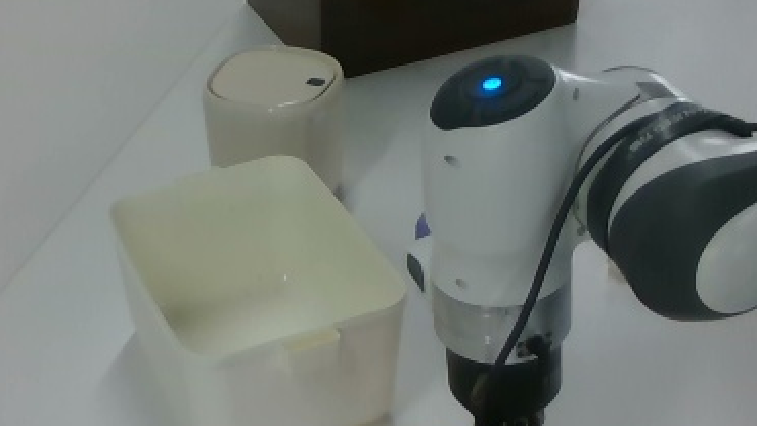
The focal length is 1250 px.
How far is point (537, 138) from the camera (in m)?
0.682
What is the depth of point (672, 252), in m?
0.653
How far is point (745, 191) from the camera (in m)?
0.642
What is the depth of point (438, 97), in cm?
71.5
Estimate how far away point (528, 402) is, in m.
0.801
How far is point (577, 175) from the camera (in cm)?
72.7
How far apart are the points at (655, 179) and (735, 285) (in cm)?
6.9
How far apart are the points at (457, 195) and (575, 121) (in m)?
0.079
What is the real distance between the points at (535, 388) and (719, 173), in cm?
20.2
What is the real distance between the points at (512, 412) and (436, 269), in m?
0.115
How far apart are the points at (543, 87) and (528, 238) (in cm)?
8.7
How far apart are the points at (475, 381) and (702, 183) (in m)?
0.210
